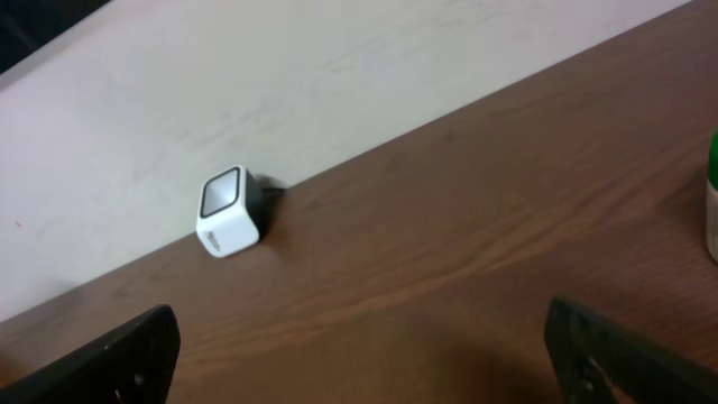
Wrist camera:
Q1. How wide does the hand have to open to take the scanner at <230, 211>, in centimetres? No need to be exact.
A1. It measures about 11 cm.

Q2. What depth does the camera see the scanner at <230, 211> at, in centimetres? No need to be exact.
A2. I'd estimate 51 cm.

